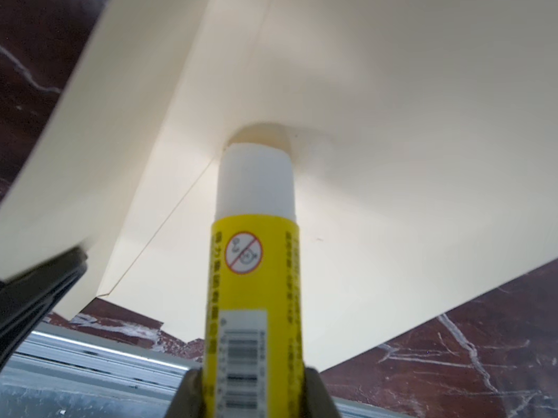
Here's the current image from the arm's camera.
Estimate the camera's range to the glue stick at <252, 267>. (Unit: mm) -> I'd estimate 88 mm.
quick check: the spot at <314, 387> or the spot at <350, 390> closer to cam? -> The nearer one is the spot at <314, 387>.
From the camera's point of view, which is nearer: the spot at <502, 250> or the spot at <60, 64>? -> That would be the spot at <60, 64>.
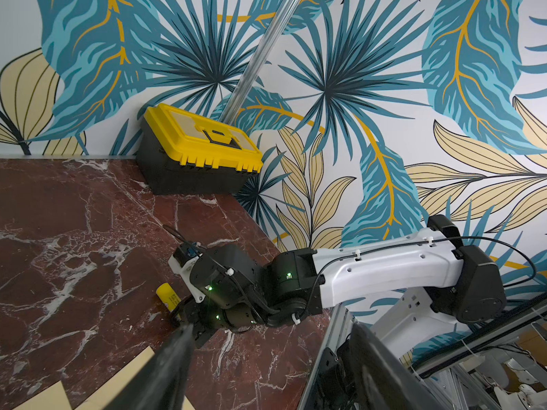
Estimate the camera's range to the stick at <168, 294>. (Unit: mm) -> I'd estimate 438 mm.
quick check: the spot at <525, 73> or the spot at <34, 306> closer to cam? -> The nearer one is the spot at <34, 306>.
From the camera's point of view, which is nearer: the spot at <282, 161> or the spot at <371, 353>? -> That would be the spot at <371, 353>.
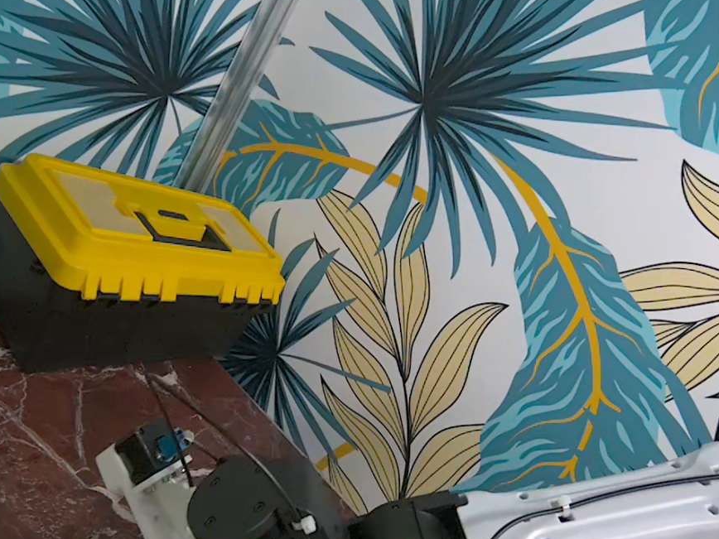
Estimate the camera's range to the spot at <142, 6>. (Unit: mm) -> I'd estimate 682 mm.
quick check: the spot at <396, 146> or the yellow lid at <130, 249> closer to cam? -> The nearer one is the yellow lid at <130, 249>.
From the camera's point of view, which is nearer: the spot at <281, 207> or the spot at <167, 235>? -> That would be the spot at <167, 235>.
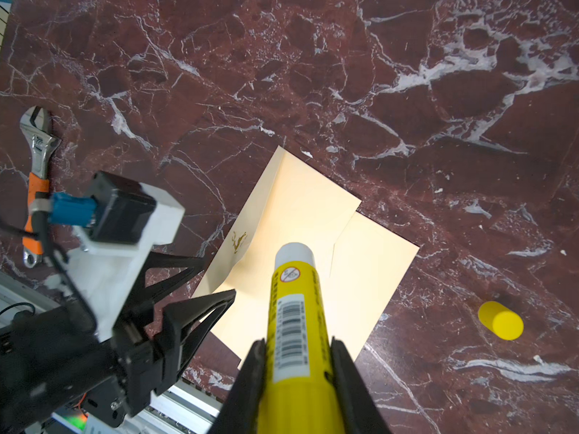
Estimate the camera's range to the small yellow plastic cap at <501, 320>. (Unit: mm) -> I'd estimate 220 mm.
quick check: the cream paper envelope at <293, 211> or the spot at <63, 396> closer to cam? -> The nearer one is the spot at <63, 396>.
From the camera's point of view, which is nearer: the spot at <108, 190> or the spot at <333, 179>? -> That would be the spot at <108, 190>.
